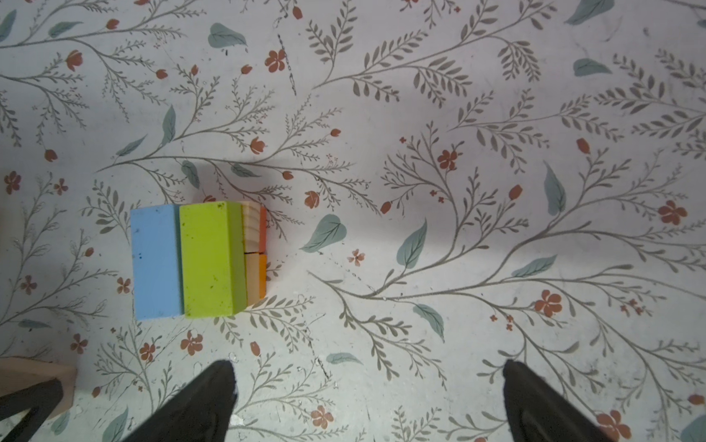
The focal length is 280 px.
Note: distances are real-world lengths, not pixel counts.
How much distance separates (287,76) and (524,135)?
0.170 metres

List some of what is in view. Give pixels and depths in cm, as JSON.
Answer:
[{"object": "blue block", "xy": [155, 260], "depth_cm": 16.8}, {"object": "green block", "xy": [209, 260], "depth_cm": 16.2}]

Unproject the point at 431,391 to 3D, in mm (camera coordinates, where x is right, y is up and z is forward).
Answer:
(51, -103, 180)

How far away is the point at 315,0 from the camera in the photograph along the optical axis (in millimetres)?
208

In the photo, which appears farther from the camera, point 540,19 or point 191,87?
point 191,87

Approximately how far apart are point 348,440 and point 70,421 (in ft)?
0.693

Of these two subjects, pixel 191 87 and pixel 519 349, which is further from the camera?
pixel 191 87

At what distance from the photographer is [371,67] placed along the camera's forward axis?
7.78 inches

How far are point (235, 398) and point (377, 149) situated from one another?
0.190m

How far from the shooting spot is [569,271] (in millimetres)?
169

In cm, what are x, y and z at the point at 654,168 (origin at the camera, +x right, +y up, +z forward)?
(18.8, 3.0, 16.3)

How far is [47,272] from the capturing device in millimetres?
235

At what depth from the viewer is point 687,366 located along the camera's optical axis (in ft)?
0.508

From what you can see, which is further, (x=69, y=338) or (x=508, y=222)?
(x=69, y=338)

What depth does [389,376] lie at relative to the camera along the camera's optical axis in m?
0.185

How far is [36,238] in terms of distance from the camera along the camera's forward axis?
23.8 centimetres

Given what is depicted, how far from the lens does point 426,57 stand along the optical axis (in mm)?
191

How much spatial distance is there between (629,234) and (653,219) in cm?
1.7
